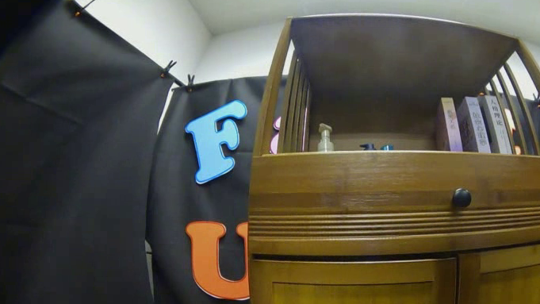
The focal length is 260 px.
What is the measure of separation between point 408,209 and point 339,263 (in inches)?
4.30

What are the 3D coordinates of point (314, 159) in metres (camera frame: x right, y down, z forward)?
(0.055, 0.010, 0.313)

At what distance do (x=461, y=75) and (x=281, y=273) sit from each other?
716 mm

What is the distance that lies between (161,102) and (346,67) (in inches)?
25.62

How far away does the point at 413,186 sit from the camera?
0.263 m

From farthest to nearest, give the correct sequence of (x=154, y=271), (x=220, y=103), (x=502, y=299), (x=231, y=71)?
(x=231, y=71) > (x=220, y=103) > (x=154, y=271) > (x=502, y=299)

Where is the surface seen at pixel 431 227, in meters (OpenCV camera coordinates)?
(0.184, 0.096, 0.236)

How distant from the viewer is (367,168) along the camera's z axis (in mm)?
289

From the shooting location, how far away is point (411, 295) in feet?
0.700

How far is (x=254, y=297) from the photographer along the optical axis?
0.262 metres

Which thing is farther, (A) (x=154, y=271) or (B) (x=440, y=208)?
(A) (x=154, y=271)

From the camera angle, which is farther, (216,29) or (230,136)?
(216,29)

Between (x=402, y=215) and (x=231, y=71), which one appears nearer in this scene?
(x=402, y=215)

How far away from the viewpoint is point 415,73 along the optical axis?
58.8 cm

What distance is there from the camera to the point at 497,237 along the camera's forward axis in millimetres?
199

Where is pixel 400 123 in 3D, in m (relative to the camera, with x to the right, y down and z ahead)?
(0.374, -0.110, 0.680)

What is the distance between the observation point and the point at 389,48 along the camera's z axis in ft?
1.764

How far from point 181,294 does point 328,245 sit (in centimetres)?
66.9

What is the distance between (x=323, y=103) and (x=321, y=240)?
586mm

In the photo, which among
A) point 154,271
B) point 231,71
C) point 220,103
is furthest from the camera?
point 231,71

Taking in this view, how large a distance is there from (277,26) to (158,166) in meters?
1.472

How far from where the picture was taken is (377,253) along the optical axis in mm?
244

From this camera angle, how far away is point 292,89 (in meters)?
0.543
